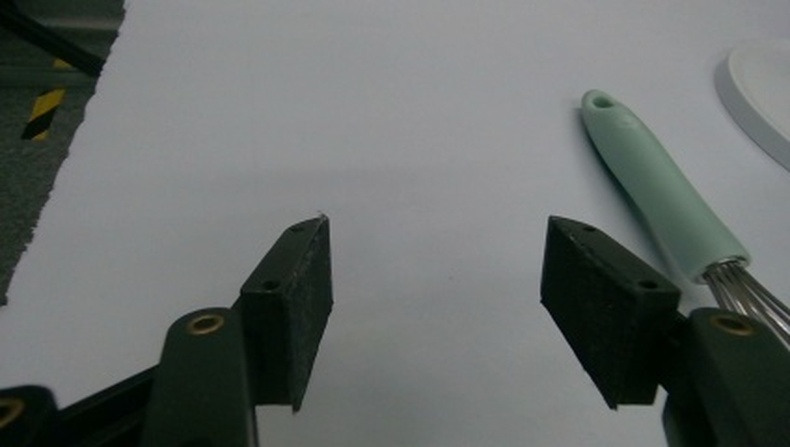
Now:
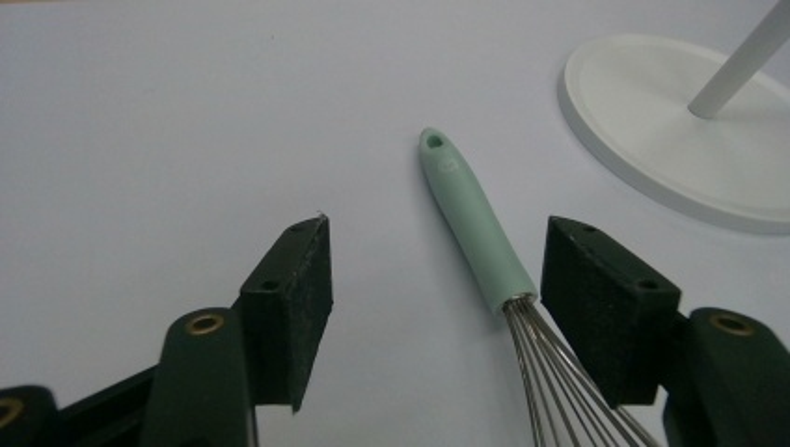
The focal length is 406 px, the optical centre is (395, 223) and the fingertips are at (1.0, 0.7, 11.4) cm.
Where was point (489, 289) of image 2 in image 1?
[678, 252]
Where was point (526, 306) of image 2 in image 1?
[735, 271]
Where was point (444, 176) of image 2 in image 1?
[619, 131]
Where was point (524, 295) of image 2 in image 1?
[735, 258]
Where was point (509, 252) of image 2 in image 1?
[709, 213]
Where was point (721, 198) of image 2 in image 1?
out of view
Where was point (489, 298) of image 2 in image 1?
[677, 264]
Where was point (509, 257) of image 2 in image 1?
[711, 219]
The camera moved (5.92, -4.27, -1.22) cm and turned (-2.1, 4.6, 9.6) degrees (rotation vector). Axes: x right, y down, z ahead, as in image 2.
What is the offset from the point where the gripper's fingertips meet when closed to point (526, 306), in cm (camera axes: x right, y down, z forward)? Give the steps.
In image 1: (735, 271)
Lens distortion: small
Corrected for the turn = (735, 271) rotated by (2.1, -4.6, -9.6) degrees = (684, 202)
Parallax in x = 684 - 526 = 158 px
Pixels from centre = 684 - 395 = 289 px
Depth = (focal length * move right - pixels from centre * move ahead) / parallax = (406 * 5.92 - 289 * (-1.22)) / 158 = (2403.52 - (-352.58)) / 158 = 2756.1 / 158 = 17.4 cm
Right of the camera = (x - centre x) * depth / focal length = (526 - 395) * 17.4 / 406 = 5.6 cm
Down from the camera = (y - centre y) * depth / focal length = (306 - 223) * 17.4 / 406 = 3.6 cm
Offset = (right, down, depth) - fingertips = (5.6, 3.6, 17.4) - (1.0, 0.7, 11.4) = (4.6, 2.9, 6.0) cm
Would closing now pinch that exact spot? no
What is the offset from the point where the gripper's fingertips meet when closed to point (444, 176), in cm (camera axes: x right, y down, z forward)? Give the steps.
In image 1: (619, 131)
Lens distortion: small
Corrected for the turn = (619, 131) rotated by (2.1, -4.6, -9.6) degrees = (562, 87)
Parallax in x = 562 - 444 = 118 px
Pixels from centre = 562 - 395 = 167 px
Depth = (focal length * move right - pixels from centre * move ahead) / parallax = (406 * 5.92 - 167 * (-1.22)) / 118 = (2403.52 - (-203.74)) / 118 = 2607.26 / 118 = 22.1 cm
Right of the camera = (x - centre x) * depth / focal length = (444 - 395) * 22.1 / 406 = 2.7 cm
Down from the camera = (y - centre y) * depth / focal length = (176 - 223) * 22.1 / 406 = -2.6 cm
Offset = (right, down, depth) - fingertips = (2.7, -2.6, 22.1) - (1.0, 0.7, 11.4) = (1.7, -3.3, 10.7) cm
Would closing now pinch that exact spot? no
